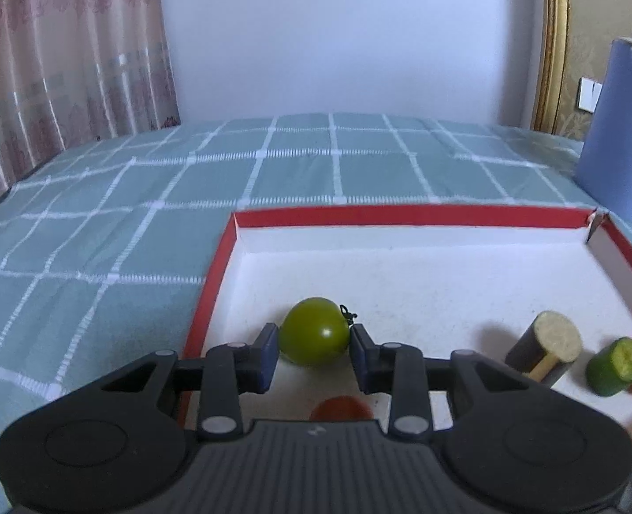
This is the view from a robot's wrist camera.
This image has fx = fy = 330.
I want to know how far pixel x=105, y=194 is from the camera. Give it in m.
Somewhere near 0.325 metres.
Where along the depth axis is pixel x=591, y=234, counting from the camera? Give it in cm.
Estimated at 22.3 centimetres.
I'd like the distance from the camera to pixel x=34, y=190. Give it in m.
I'd estimate 0.366 metres.
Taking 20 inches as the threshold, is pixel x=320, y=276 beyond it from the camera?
No.
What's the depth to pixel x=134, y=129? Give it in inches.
That's 38.8 inches.
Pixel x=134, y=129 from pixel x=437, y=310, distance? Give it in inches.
About 46.6 inches, straight-line.
